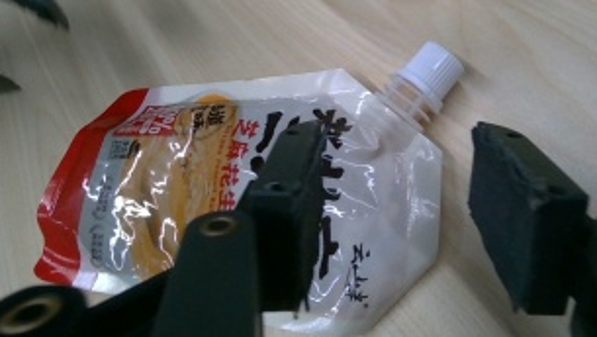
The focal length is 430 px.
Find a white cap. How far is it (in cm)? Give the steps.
Location: (433, 71)
Edges: (416, 55), (450, 89)
Apparent span = √((450 - 416)² + (89 - 55)²) = 48 px
Physical span ≈ 1.6 cm
Distance = focal length × physical span / apparent span = 430 × 1.6 / 48 = 14.3 cm
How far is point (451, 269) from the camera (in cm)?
13.1
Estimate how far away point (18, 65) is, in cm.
26.8
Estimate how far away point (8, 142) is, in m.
0.239
